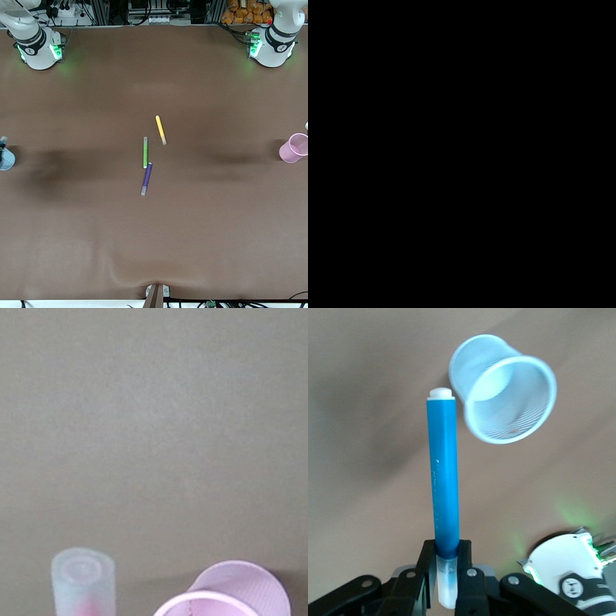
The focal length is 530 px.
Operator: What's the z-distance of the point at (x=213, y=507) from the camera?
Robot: 42.5 centimetres
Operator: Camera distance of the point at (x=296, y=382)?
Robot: 39.8 centimetres
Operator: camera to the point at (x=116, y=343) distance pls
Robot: 44.1 centimetres
